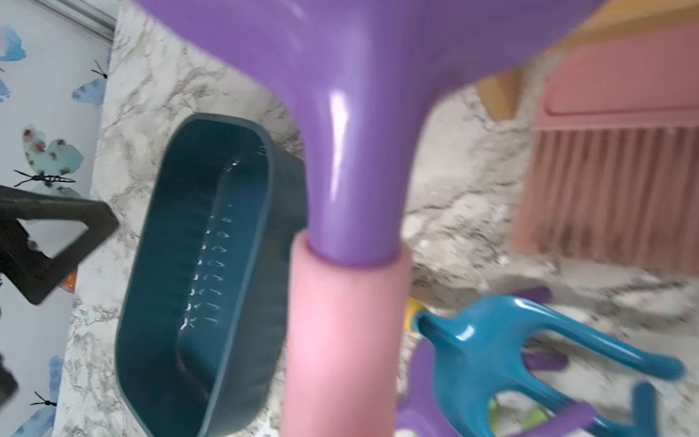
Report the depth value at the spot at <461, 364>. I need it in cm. 18.0cm
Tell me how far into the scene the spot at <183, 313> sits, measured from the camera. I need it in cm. 39.3cm
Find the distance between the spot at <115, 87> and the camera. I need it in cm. 63.7cm
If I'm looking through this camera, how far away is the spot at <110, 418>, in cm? 47.0cm
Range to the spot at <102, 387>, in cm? 49.6cm
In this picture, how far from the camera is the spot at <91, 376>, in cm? 52.0cm
